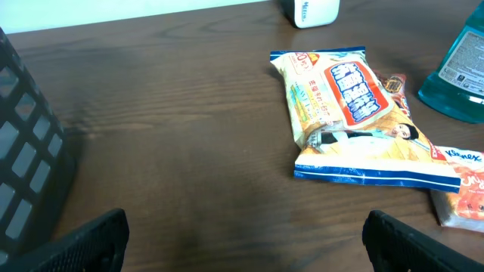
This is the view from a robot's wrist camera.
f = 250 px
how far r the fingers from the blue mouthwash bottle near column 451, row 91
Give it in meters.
Around 0.31 m, I'd say.

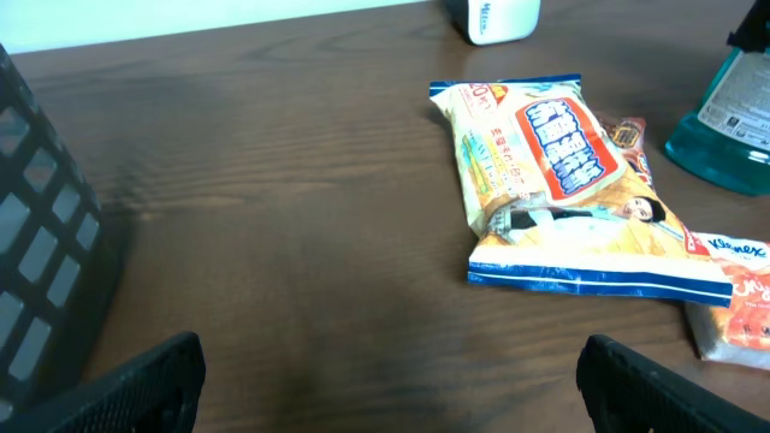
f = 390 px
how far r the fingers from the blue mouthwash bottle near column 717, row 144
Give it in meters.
Around 0.31 m, I'd say.

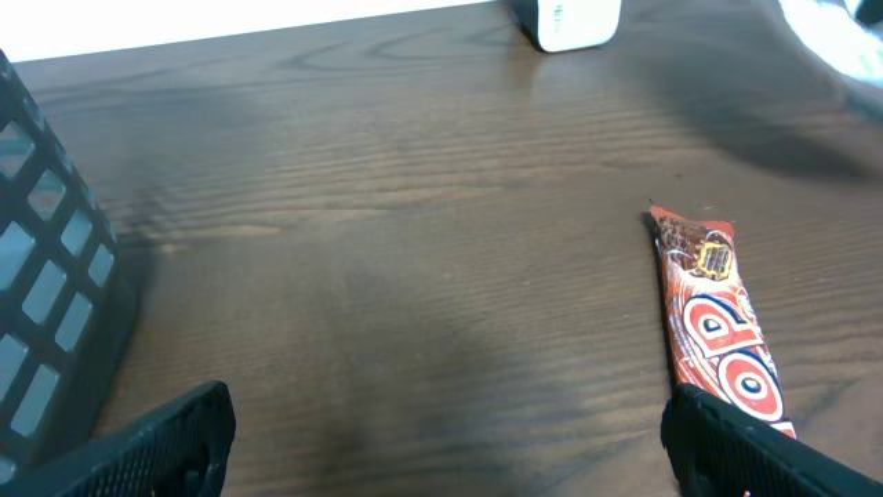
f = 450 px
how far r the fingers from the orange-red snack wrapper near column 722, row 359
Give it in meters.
Around 0.18 m, I'd say.

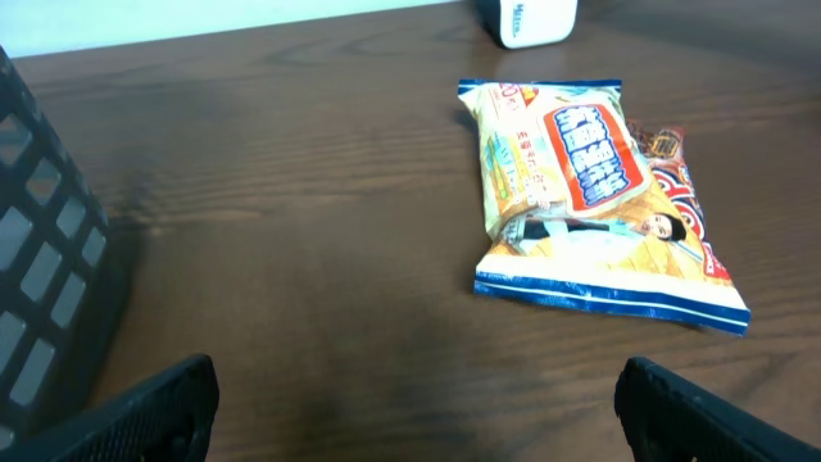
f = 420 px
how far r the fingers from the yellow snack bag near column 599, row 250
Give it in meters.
Around 0.15 m, I'd say.

